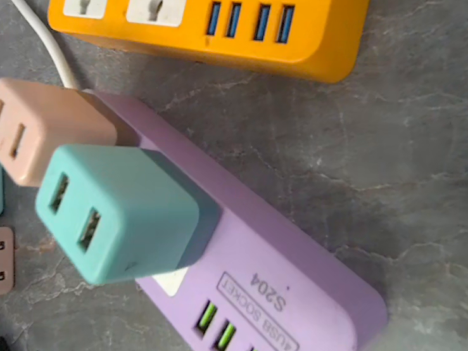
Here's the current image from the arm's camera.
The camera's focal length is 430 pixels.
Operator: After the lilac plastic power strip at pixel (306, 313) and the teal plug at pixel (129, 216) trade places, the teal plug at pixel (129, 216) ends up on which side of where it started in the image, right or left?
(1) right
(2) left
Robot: 1
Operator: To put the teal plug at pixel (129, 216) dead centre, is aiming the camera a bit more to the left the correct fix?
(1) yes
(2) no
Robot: 1
